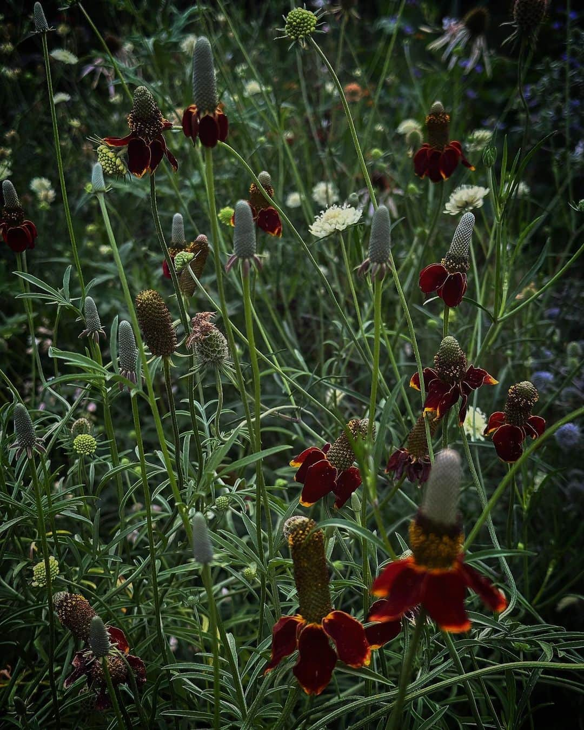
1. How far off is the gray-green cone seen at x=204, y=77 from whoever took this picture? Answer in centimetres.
31.4 centimeters
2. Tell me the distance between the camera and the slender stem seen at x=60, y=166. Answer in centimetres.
38.7 centimeters
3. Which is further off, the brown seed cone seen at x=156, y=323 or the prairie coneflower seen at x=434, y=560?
the brown seed cone
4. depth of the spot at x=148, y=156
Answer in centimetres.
36.2 centimeters
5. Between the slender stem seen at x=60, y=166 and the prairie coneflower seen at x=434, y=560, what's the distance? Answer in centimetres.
24.2 centimeters
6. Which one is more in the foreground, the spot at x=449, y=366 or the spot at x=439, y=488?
the spot at x=439, y=488
